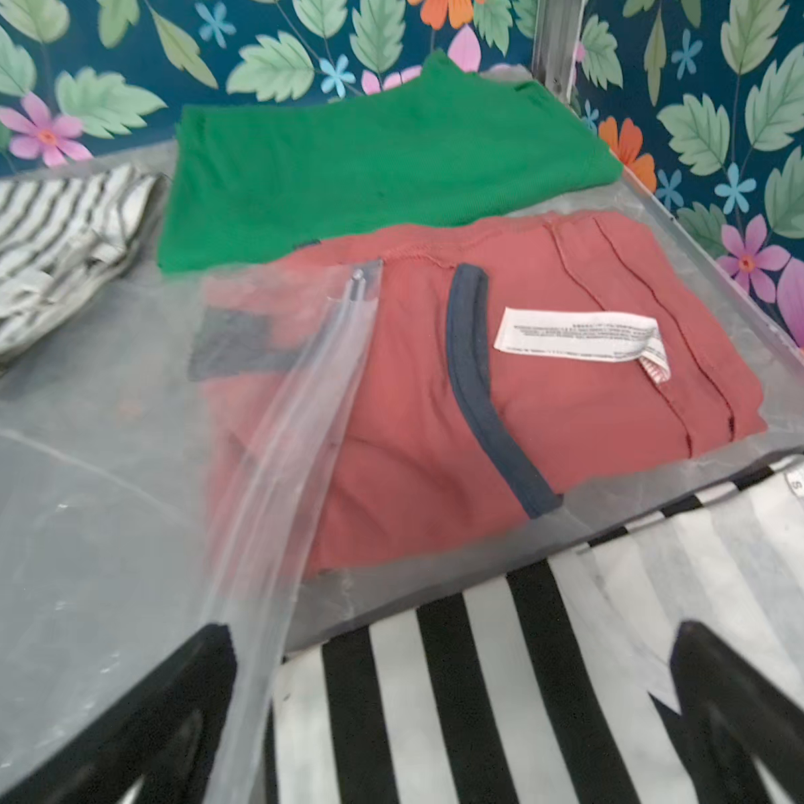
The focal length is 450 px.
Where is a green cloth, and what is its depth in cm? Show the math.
Pixel: (453, 149)
Edge pixels: (169, 199), (570, 112)
Size in pixels = √((570 - 169)² + (199 - 112)²) = 410 px
Actual size ≈ 29.9 cm
Depth = focal length · actual size / size in pixels = 450 · 29.9 / 410 = 32.8 cm
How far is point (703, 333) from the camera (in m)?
0.23
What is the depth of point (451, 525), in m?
0.19
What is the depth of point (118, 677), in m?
0.18
